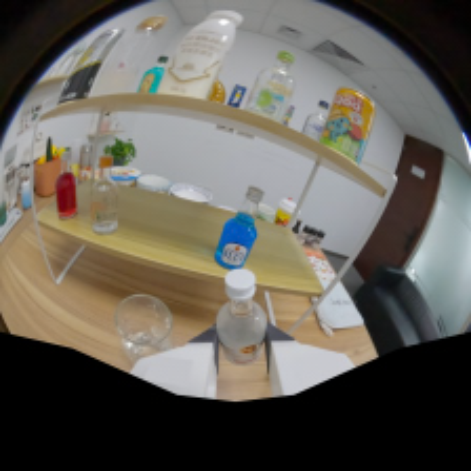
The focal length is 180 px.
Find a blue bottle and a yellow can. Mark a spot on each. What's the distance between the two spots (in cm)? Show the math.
Blue bottle: at (238, 232), depth ≈ 19.9 cm
Yellow can: at (347, 129), depth ≈ 13.7 cm
Gap across the image ≈ 15.5 cm
Depth gap = 19.9 − 13.7 = 6.2 cm
Straight-line distance = √(gap across the image² + depth gap²) = √(15.5² + 6.2²) = 16.7 cm
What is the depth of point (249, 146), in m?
1.772
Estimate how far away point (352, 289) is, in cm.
194.6
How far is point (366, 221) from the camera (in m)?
2.330
